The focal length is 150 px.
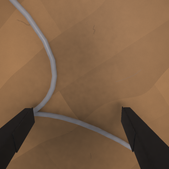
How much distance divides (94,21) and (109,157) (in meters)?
0.153

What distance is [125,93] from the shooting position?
155 mm

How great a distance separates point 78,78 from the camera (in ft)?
0.498

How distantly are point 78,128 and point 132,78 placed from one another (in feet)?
0.264

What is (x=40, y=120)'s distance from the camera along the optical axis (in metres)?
0.168

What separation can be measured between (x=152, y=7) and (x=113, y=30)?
0.038 meters

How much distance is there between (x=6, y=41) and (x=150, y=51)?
13.8cm

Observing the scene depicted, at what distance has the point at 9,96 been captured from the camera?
0.526 ft

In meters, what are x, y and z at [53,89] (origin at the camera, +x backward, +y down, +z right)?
(-0.152, 0.005, -0.031)

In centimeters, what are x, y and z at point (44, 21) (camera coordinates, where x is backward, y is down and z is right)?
(-13.7, -5.7, -3.6)

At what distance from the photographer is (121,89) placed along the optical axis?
15.4 cm

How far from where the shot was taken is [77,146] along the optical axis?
176 mm

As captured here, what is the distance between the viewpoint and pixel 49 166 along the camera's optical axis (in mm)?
186

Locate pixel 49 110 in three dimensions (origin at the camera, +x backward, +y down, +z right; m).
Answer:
(-0.164, 0.029, -0.038)

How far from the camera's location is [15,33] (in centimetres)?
14.1

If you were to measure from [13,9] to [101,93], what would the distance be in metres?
0.114

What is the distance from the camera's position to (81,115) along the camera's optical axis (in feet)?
0.538
